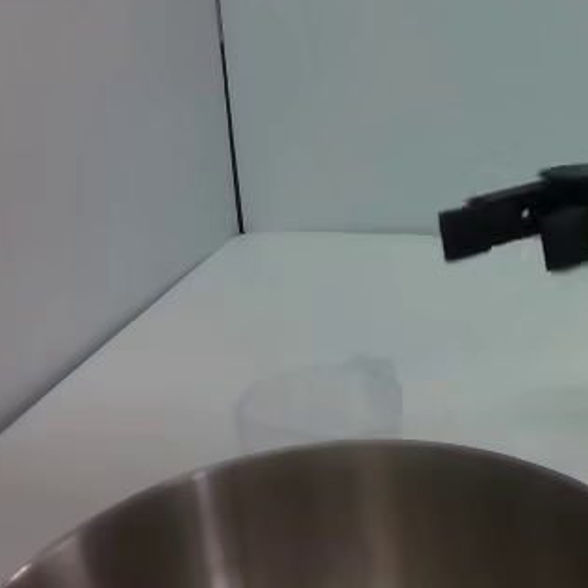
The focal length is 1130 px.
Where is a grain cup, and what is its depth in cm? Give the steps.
Location: (319, 390)
Edges: (235, 411), (401, 394)
Size in the image = sqrt((401 - 235)^2 + (411 - 394)^2) = 167 px
Real size: about 9.3 cm
Depth = focal length * real size / size in the image = 1130 * 9.3 / 167 = 62.9 cm
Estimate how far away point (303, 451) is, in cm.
39.4
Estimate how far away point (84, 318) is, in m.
0.71
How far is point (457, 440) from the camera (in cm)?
58.3
